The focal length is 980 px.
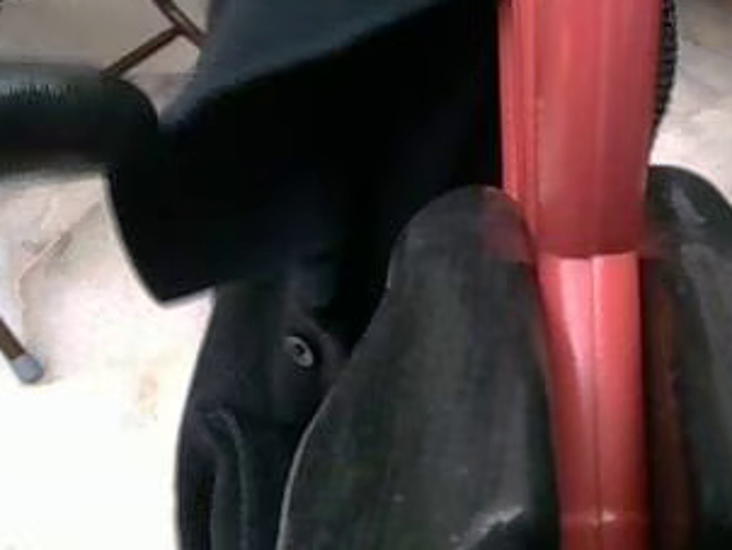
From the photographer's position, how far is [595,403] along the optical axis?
2.63 inches

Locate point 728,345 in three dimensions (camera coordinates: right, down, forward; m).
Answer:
(0.024, 0.005, 0.063)

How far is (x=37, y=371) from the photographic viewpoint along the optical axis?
1.088 meters

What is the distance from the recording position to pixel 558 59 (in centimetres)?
6.7

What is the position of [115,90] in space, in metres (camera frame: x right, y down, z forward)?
(-0.035, -0.026, 0.141)

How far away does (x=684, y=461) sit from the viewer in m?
0.060

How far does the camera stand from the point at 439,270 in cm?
7.3

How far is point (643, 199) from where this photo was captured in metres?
0.072

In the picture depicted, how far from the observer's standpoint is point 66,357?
110.1 cm

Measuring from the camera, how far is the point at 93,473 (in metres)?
0.997

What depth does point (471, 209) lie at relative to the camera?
0.080m
